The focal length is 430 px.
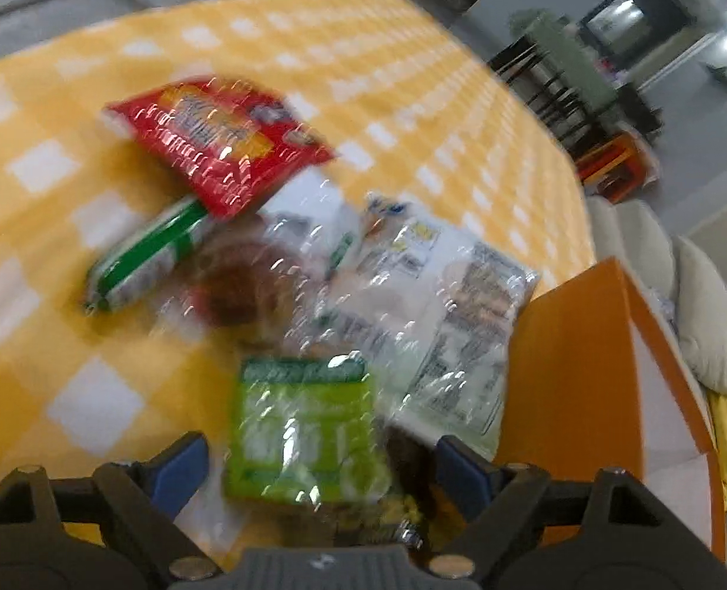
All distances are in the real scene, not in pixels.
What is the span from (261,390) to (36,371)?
0.084 meters

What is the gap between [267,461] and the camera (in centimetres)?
13.6

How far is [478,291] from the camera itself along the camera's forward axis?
7.55 inches

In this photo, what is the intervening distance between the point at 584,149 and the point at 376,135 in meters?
3.225

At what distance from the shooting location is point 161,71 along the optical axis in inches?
9.14

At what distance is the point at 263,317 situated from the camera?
0.528ft

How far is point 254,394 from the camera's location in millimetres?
148

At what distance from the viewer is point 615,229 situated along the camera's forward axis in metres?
1.021

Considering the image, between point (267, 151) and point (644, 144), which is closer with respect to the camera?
point (267, 151)

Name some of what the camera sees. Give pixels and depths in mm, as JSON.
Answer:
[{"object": "green-and-white stick pack", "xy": [148, 259], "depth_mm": 151}, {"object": "orange box", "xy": [572, 364], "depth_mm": 180}]

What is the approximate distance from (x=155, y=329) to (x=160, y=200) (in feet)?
0.220

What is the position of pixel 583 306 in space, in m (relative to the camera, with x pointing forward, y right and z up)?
(0.203, 0.111, -0.004)

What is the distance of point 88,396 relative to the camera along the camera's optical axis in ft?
0.429

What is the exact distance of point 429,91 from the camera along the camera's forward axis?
1.671ft

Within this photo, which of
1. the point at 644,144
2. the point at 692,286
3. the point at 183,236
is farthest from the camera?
the point at 644,144

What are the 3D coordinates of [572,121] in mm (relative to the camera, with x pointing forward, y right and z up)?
(3235, 1790, 1496)

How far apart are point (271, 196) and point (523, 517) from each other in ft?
0.573

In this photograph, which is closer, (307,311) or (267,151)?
(307,311)
